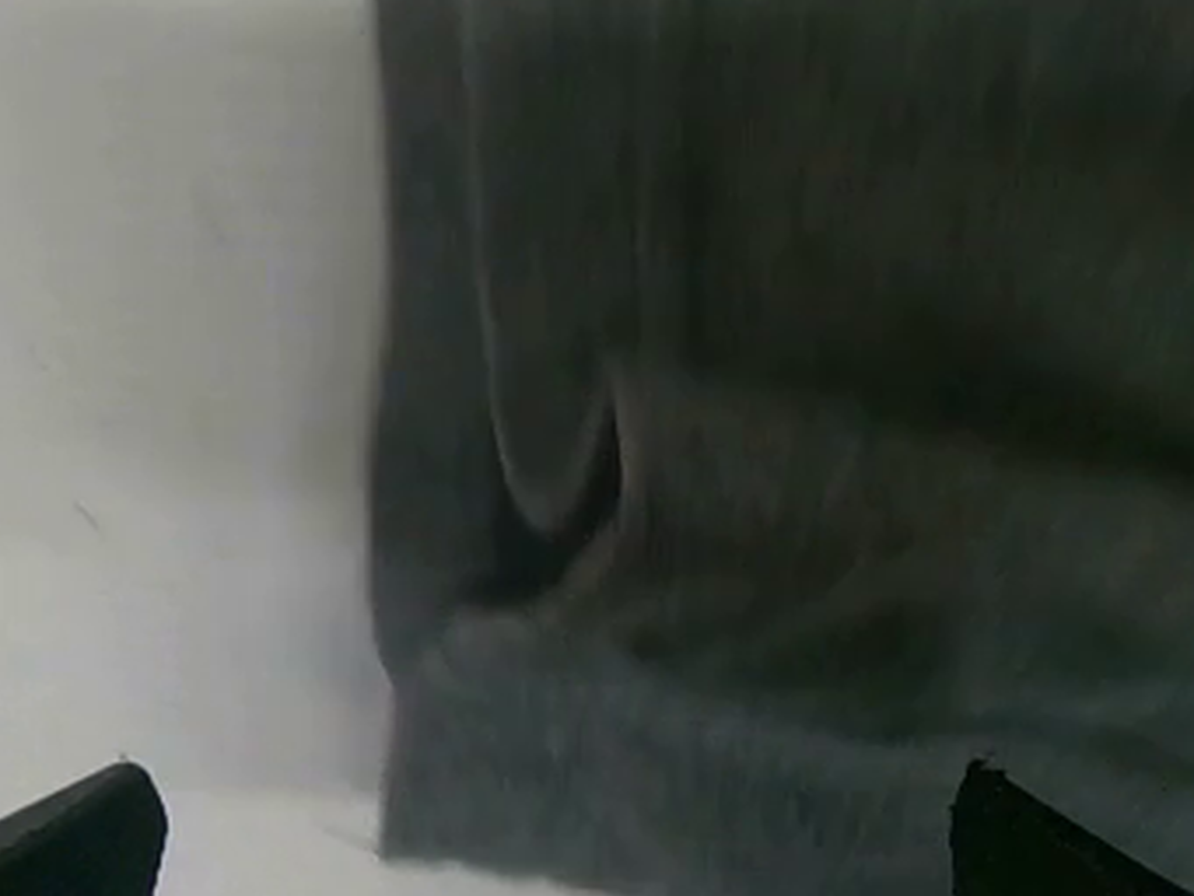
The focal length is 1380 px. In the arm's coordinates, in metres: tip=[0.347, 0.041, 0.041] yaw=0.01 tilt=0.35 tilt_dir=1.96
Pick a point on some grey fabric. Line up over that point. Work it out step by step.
Grey fabric: pixel (1059, 281)
Spot straight below the gripper: (582, 662)
Offset right in the picture ≈ 0.050 m
Offset up in the picture ≈ 0.051 m
Picture right, in the arm's axes = (cos(yaw), sin(yaw)) = (cos(0.01), sin(0.01)) = (1.000, 0.010)
Picture up, in the arm's axes = (-sin(yaw), cos(yaw)) = (-0.010, 1.000)
Move = offset right × picture right + offset up × picture up = 0.050 × (1.000, 0.010) + 0.051 × (-0.010, 1.000) = (0.049, 0.051) m
New position = tip + move = (0.347, 0.041) + (0.049, 0.051) = (0.396, 0.092) m
Distance to move = √(0.049² + 0.051²) = 0.071 m
Lined up to begin with (within 0.02 m)? 0.071 ≥ 0.02, so no
